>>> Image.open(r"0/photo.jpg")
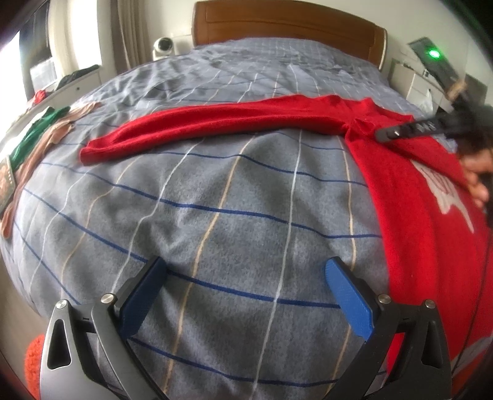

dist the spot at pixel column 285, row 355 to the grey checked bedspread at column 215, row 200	10.5cm
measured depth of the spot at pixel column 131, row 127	18.4cm
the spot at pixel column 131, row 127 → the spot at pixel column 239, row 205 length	17.0cm
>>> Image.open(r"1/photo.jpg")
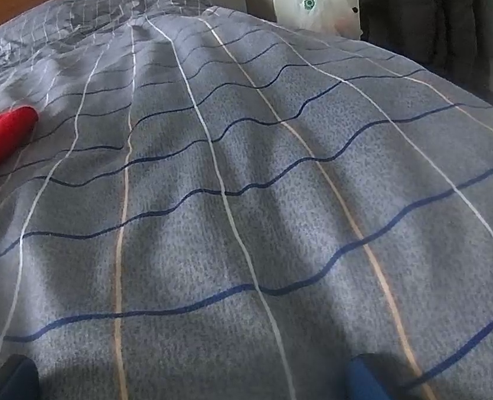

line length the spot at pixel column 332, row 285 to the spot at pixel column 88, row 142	17.9cm
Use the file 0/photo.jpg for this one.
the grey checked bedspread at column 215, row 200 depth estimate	12.6cm
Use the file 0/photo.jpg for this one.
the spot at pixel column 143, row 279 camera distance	7.6cm
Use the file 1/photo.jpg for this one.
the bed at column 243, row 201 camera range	14.5cm
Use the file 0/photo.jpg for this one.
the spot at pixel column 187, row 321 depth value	8.2cm
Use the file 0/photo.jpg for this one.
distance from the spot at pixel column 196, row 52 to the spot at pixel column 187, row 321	130.5cm
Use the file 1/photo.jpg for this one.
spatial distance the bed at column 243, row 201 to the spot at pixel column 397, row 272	6.7cm
